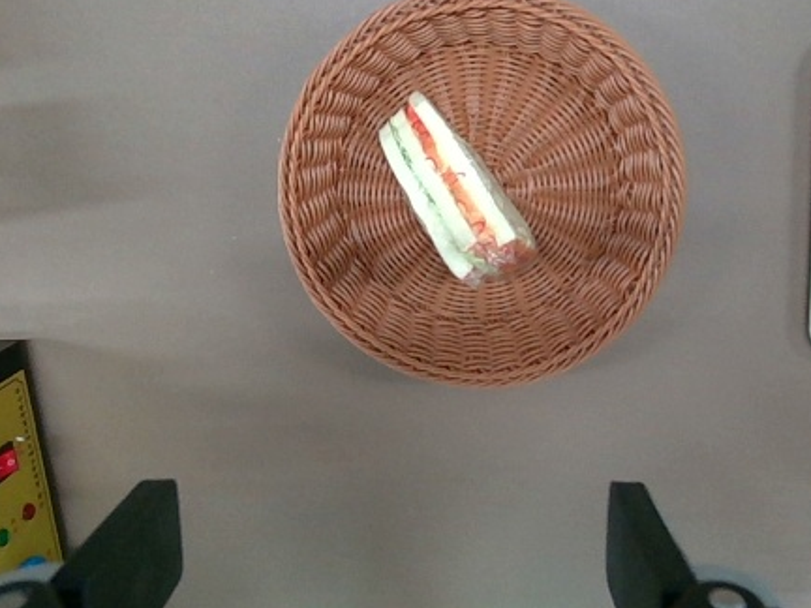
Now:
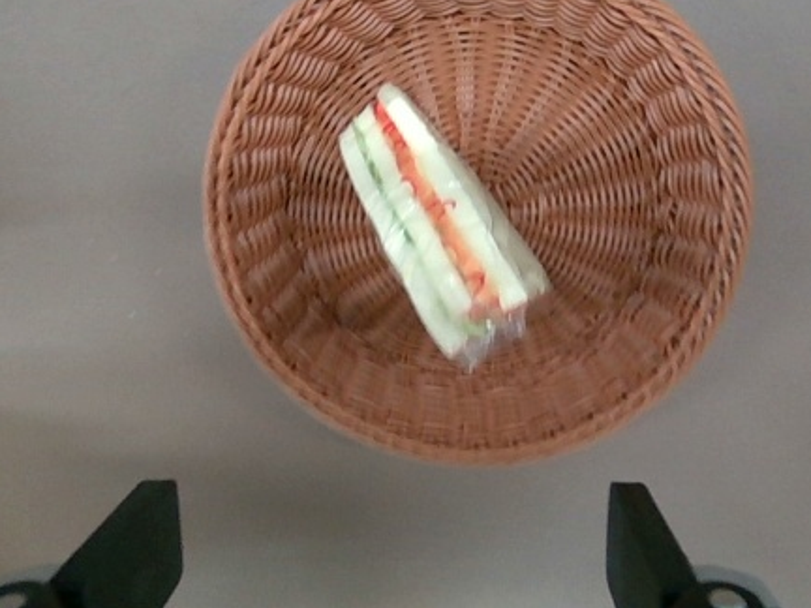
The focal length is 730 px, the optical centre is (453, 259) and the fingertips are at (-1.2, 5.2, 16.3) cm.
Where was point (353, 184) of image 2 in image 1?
[389, 165]
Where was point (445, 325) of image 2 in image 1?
[457, 256]
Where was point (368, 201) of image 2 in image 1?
[401, 175]
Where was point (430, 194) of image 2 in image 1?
[447, 168]
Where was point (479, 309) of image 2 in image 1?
[481, 245]
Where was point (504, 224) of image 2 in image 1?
[501, 195]
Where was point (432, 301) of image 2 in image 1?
[447, 240]
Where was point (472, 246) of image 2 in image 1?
[476, 202]
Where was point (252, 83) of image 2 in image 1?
[318, 89]
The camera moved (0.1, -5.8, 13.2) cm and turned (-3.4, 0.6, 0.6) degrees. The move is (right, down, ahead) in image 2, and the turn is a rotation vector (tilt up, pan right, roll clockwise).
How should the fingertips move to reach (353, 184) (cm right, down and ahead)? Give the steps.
In image 1: (389, 165)
Lens distortion: small
Corrected for the turn = (389, 165) rotated by (3.4, -0.6, -0.6) degrees = (379, 121)
Parallax in y = 121 − 184 = -63 px
Pixels from centre = 121 − 259 = -138 px
Depth = (focal length × move down − pixels from centre × move ahead) / parallax = (730 × (-5.8) − (-138) × 13.2) / (-63) = (-4234 − (-1821.6)) / (-63) = -2412.4 / (-63) = 38.3 cm
Right of the camera = (x − centre x) × depth / focal length = (353 − 453) × 38.3 / 730 = -5.2 cm
Down from the camera = (y − centre y) × depth / focal length = (184 − 259) × 38.3 / 730 = -3.9 cm
From the fingertips = (right, down, depth) − fingertips = (-5.2, -3.9, 38.3) − (-1.2, 5.2, 16.3) = (-4.0, -9.1, 22.0) cm
Between the fingers? no
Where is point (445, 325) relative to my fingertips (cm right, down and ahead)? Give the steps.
In image 1: (457, 256)
Lens distortion: small
Corrected for the turn = (457, 256) rotated by (3.4, -0.6, -0.6) degrees = (449, 213)
Parallax in y = 213 − 325 = -112 px
Pixels from centre = 213 − 259 = -46 px
Depth = (focal length × move down − pixels from centre × move ahead) / parallax = (730 × (-5.8) − (-46) × 13.2) / (-112) = (-4234 − (-607.2)) / (-112) = -3626.8 / (-112) = 32.4 cm
Right of the camera = (x − centre x) × depth / focal length = (445 − 453) × 32.4 / 730 = -0.4 cm
Down from the camera = (y − centre y) × depth / focal length = (325 − 259) × 32.4 / 730 = 2.9 cm
From the fingertips = (right, down, depth) − fingertips = (-0.4, 2.9, 32.4) − (-1.2, 5.2, 16.3) = (0.8, -2.3, 16.1) cm
Between the fingers? no
